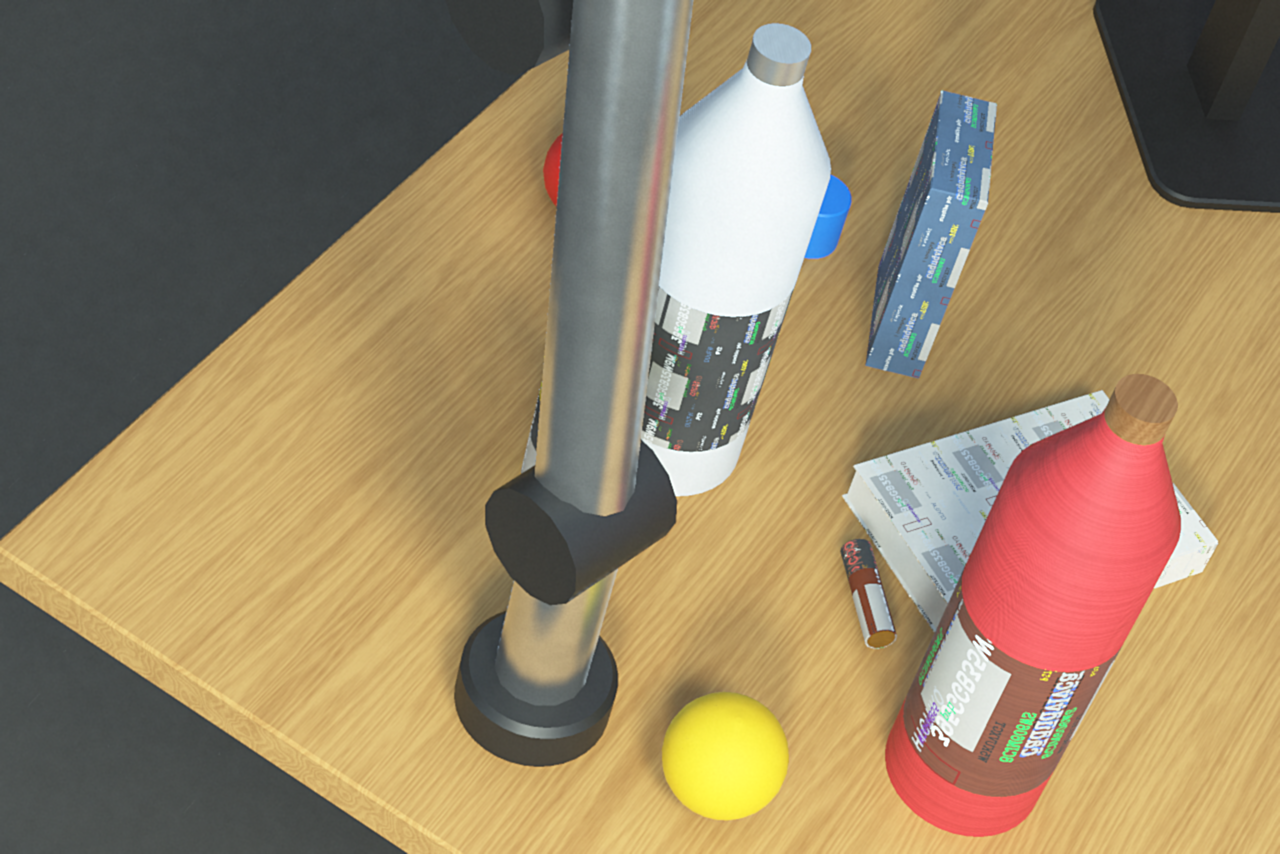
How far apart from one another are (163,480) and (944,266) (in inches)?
18.59

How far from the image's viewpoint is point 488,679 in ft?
4.457

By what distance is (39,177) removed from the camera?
2.415 metres

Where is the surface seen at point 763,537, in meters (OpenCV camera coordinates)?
(0.072, 0.064, 1.501)

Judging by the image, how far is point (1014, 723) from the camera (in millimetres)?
1311

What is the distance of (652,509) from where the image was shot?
1260 millimetres

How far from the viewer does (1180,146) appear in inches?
70.21

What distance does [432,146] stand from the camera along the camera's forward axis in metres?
2.538

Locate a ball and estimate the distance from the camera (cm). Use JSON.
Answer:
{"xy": [725, 756], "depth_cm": 132.3}

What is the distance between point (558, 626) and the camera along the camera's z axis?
130.1 cm

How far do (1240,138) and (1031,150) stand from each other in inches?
6.08

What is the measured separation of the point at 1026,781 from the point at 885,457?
9.52 inches

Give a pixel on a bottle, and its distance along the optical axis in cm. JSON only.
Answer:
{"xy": [731, 256], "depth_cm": 136.0}

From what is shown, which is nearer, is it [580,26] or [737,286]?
[580,26]

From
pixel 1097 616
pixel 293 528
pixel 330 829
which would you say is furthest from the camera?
pixel 330 829

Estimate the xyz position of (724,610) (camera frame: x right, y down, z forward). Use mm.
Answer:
(48, 104, 1461)

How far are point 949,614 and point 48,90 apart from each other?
144.5 cm

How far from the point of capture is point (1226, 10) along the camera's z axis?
178.1cm

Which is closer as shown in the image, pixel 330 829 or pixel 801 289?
pixel 801 289
